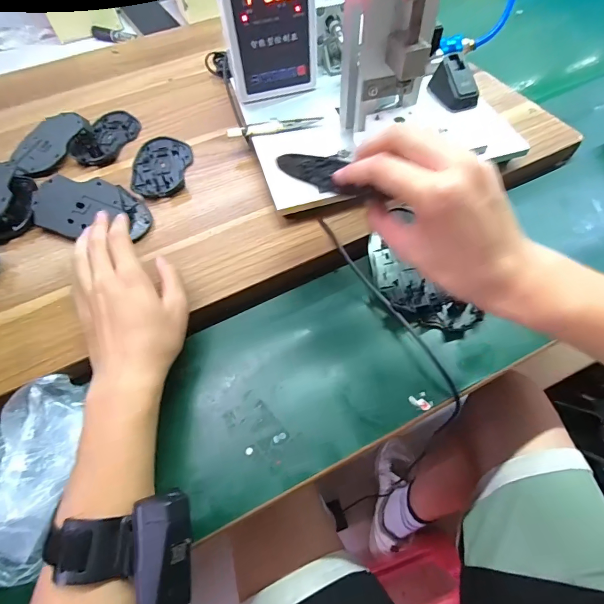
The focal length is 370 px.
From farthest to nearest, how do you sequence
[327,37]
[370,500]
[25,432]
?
[370,500] → [327,37] → [25,432]

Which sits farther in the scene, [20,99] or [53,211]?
[20,99]

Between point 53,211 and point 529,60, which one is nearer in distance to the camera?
point 53,211

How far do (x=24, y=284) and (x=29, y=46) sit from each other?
667 millimetres

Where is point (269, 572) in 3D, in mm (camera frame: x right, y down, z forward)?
(-37, 311, 421)

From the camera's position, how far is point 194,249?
37.8 centimetres

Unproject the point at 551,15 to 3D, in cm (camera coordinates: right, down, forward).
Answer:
(84.1, -96.8, 123.3)

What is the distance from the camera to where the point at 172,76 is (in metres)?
0.596

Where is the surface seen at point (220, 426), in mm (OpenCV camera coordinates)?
(-73, 112, 327)

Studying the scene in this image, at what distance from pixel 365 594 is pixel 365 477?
1.926ft

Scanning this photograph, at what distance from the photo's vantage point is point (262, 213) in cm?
42.1

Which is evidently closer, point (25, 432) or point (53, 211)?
point (25, 432)

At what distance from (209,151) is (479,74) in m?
0.421

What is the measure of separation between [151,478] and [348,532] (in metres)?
0.780

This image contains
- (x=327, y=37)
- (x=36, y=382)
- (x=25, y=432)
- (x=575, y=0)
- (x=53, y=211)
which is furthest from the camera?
(x=575, y=0)

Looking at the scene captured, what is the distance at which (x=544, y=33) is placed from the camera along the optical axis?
4.241 ft

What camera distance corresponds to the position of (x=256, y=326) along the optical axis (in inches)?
14.62

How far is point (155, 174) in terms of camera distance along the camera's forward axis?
0.465m

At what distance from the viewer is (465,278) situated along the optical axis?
0.241m

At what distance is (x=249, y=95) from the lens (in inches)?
19.36

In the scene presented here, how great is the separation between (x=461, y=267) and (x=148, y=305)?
252 mm

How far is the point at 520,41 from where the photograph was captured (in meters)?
1.366

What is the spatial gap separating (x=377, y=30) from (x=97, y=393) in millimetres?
402
